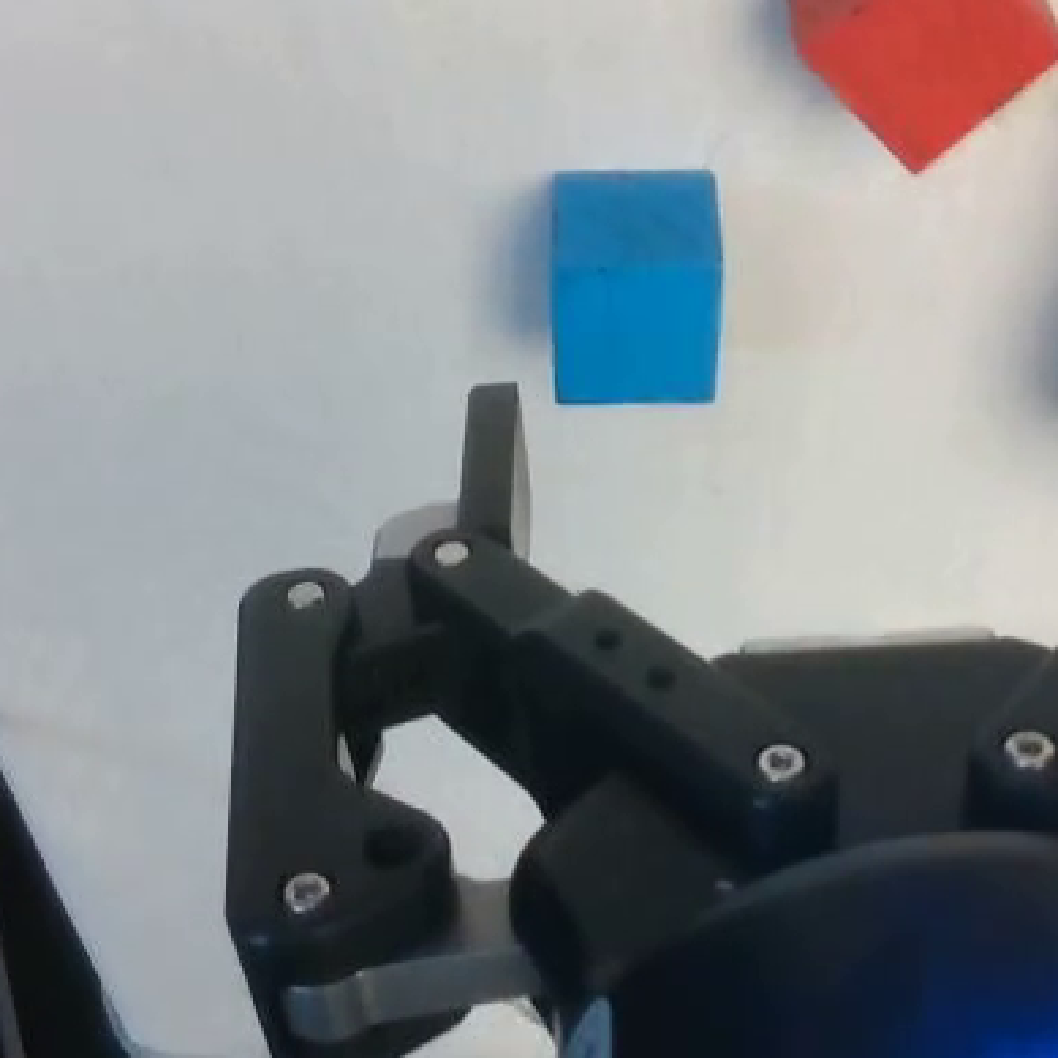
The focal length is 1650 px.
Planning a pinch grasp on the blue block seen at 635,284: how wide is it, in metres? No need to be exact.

Roughly 0.05 meters

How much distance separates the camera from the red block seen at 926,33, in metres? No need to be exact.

Roughly 0.41 meters

